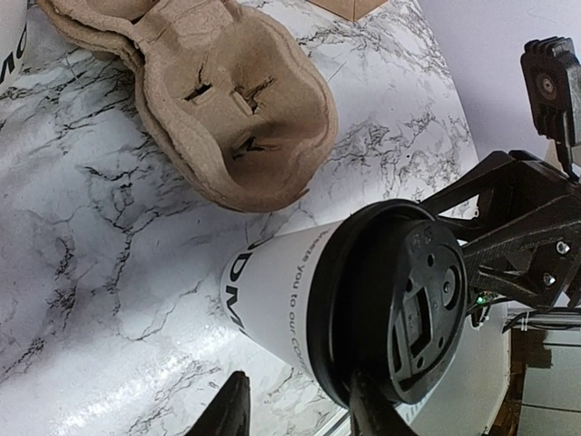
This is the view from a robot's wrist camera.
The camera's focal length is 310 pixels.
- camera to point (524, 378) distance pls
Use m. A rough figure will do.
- Approximately 2.19 metres.
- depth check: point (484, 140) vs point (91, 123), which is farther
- Point (484, 140) is the more distant one.
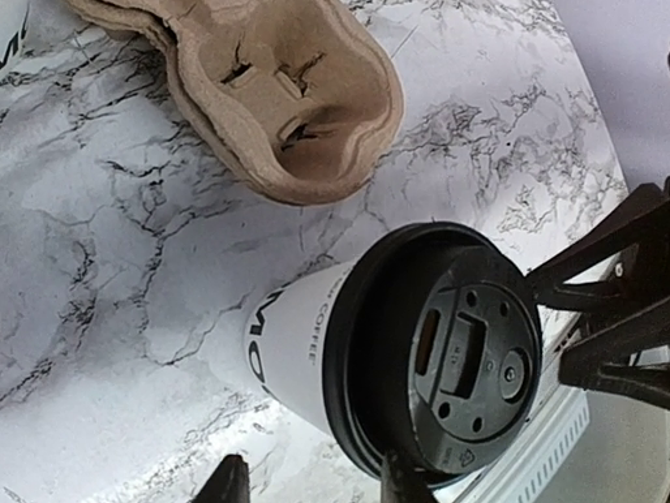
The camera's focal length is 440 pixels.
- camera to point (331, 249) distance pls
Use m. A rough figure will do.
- Approximately 0.25 metres.
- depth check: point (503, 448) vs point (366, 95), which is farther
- Point (366, 95) is the more distant one.
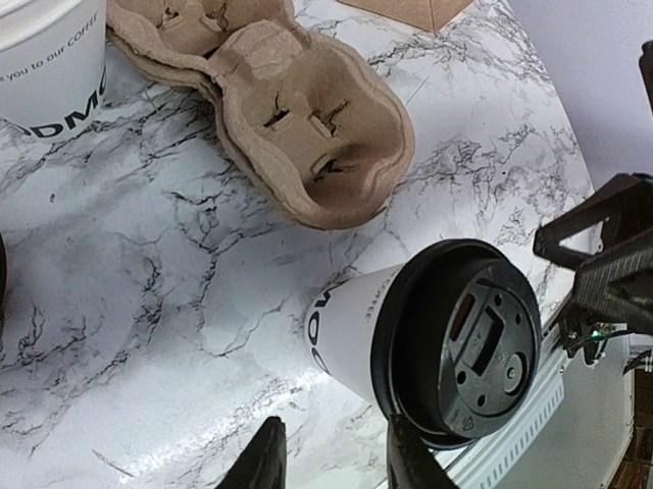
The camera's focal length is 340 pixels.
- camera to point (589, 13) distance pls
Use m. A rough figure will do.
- Approximately 0.37 metres.
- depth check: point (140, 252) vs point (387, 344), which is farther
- Point (140, 252) is the more distant one.
